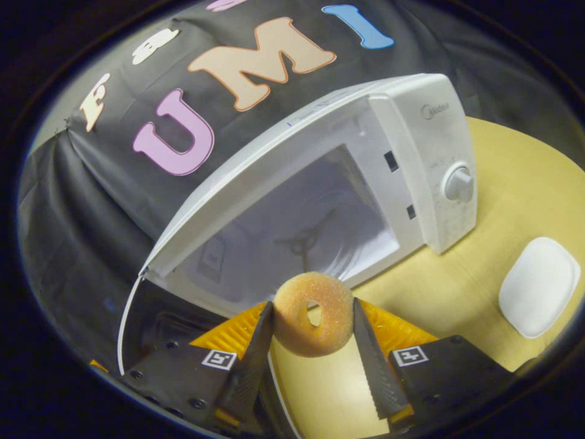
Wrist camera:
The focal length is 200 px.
Input: What's the depth of the spot at <273, 327> in this frame? A rough figure will do.
Output: 12 cm from the camera.
Input: Determine whether the spot at <299, 310> is positioned farther from the camera than the spot at <177, 228>. (Y/N)
Output: N.
Input: Which of these two is further from the camera: the spot at <265, 188>, the spot at <240, 103>?
Output: the spot at <240, 103>
Input: Camera-to-spot at <319, 361> range? A rough figure will do.
Output: The spot at <319, 361> sits about 21 cm away.
